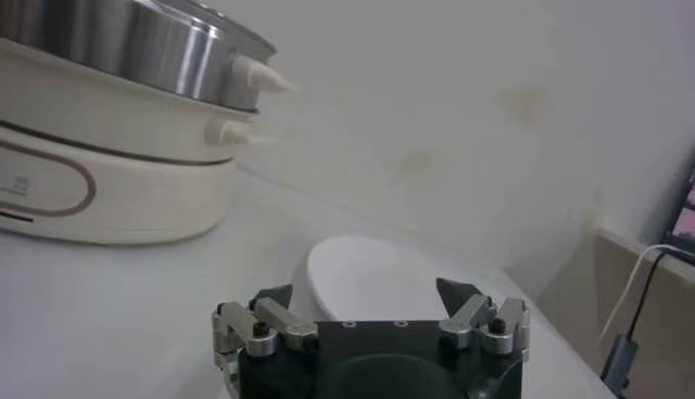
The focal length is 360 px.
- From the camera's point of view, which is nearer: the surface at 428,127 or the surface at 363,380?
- The surface at 363,380.
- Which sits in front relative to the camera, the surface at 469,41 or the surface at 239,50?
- It looks like the surface at 239,50 is nearer.
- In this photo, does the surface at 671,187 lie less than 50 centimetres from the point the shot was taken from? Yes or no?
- No
